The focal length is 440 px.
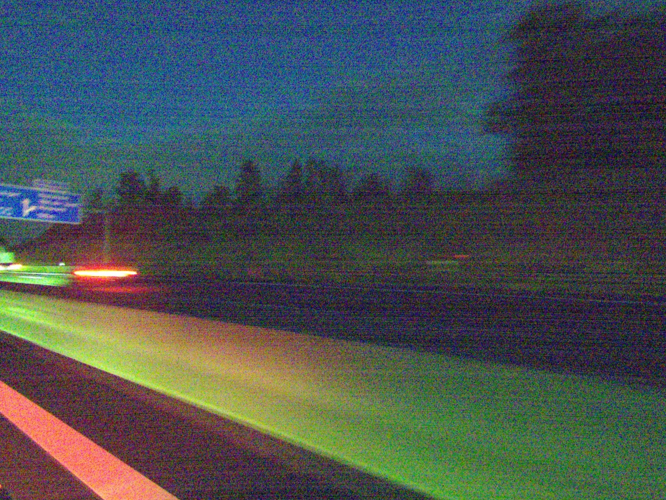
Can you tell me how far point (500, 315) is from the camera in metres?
11.3

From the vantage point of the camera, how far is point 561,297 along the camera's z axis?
1575cm

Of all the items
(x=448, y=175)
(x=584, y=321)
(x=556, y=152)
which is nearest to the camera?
(x=584, y=321)

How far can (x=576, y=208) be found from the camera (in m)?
26.5

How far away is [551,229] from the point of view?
25561 millimetres

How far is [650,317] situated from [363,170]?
2069 inches

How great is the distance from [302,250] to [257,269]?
583cm

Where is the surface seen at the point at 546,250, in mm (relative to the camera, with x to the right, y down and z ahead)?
(11710, 13, 24205)

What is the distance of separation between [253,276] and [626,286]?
75.6ft

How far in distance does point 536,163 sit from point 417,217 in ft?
54.2

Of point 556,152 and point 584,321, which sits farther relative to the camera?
point 556,152

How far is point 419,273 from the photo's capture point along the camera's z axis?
23.2 metres

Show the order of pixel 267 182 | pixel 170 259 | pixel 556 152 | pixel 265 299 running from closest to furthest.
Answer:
pixel 265 299
pixel 556 152
pixel 170 259
pixel 267 182

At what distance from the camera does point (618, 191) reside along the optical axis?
88.7 feet

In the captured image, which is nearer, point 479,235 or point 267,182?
point 479,235

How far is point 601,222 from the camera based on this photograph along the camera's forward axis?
2440 cm

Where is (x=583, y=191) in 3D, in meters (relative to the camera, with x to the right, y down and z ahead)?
(15.79, -3.54, 27.95)

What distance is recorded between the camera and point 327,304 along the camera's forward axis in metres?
14.9

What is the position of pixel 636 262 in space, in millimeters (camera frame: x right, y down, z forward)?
(14228, 597, 20822)

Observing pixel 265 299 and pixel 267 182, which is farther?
pixel 267 182

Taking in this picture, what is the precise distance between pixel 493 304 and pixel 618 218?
50.6ft

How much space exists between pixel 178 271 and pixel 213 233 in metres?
9.06

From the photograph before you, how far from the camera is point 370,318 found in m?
11.0
